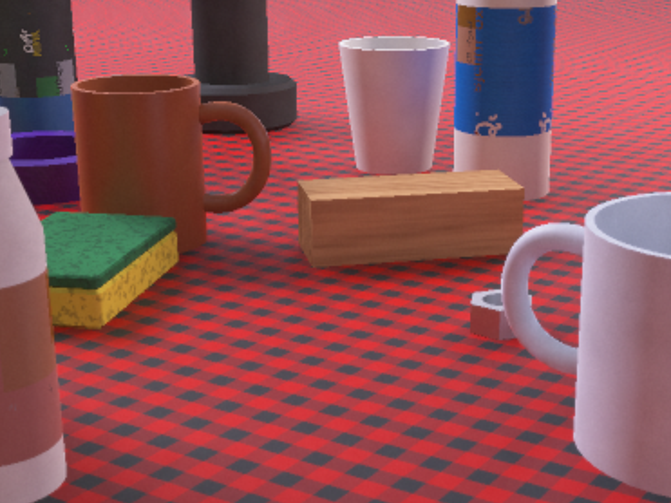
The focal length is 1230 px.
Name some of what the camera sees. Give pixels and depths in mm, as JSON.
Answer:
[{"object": "block", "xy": [409, 218], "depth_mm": 628}, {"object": "cup", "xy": [393, 100], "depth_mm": 798}]

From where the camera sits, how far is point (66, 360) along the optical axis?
508 millimetres

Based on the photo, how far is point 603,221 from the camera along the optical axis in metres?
0.43

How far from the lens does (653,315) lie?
375mm

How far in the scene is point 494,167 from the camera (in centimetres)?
74.2

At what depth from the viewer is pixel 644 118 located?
1.00 m
